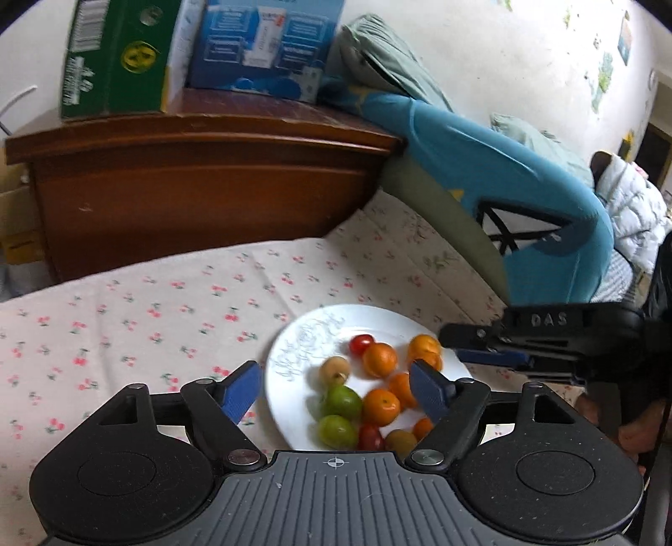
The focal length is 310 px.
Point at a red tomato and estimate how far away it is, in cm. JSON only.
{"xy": [361, 343], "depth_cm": 28.5}
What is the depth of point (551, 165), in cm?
24.6
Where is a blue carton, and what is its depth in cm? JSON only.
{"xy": [265, 42], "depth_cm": 39.4}
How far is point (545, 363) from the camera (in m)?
0.197
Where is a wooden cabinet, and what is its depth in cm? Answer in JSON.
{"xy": [202, 189], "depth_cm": 31.3}
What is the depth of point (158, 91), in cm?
21.0
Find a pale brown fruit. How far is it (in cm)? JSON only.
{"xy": [335, 372], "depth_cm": 24.4}
